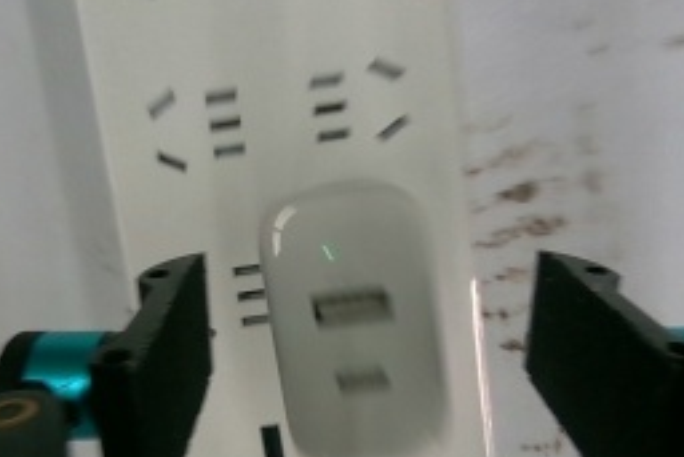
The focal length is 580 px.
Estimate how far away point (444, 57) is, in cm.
12.7
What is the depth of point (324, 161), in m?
0.13
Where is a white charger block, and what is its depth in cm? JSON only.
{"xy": [268, 49], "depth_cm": 12.7}
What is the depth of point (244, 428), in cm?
14.8
